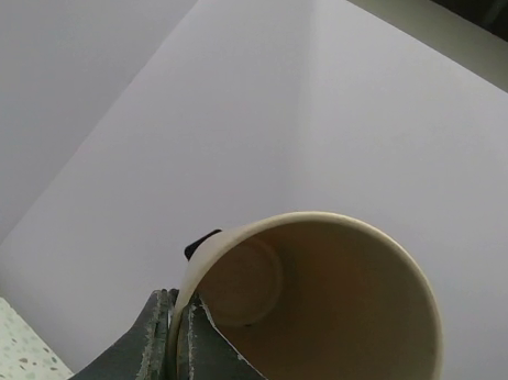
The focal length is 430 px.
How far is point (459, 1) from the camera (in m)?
2.028
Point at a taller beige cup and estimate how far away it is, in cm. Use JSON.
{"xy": [316, 295], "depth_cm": 19.1}
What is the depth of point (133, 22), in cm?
83.8
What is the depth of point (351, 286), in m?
0.167
